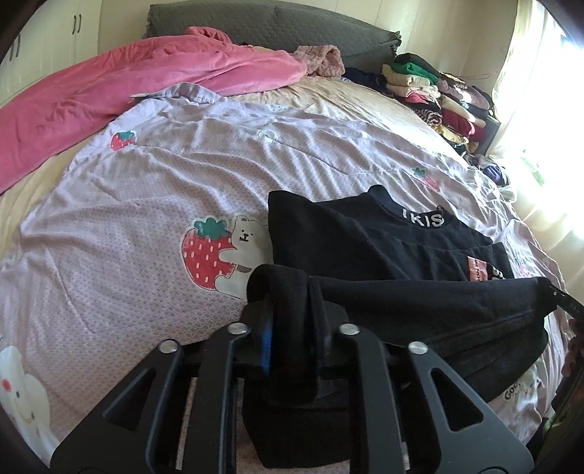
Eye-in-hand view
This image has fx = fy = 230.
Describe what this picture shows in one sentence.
A black long-sleeved garment is partly folded on a bed with a pale strawberry-print cover, with a black gripper in the foreground and a stack of folded clothes in the background.
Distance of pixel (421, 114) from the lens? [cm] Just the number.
122.5
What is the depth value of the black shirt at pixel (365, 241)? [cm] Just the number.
18.3
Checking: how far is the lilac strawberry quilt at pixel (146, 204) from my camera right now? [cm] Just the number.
19.5
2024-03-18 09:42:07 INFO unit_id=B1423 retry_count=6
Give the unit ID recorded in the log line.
B1423
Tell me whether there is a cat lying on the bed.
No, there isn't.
